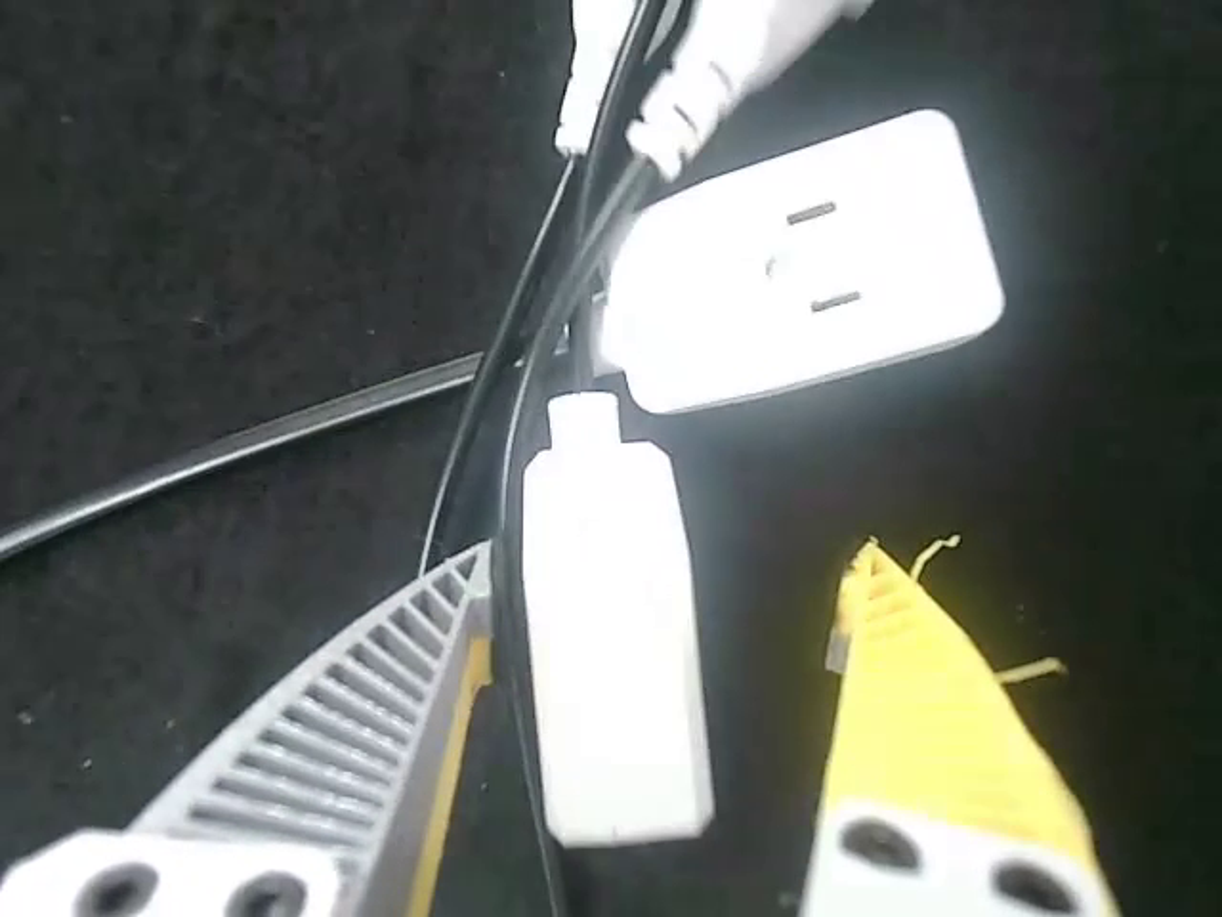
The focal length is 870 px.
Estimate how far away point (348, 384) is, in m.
0.139
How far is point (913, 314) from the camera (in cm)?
11.3
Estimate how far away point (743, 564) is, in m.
0.132
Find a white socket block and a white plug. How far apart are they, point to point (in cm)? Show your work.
White socket block: at (812, 268), depth ≈ 11.4 cm
White plug: at (608, 652), depth ≈ 10.3 cm
Difference across the image ≈ 5.5 cm
Depth difference = 11.4 − 10.3 = 1.1 cm
Distance = √(difference across the image² + depth difference²) = √(5.5² + 1.1²) = 5.6 cm
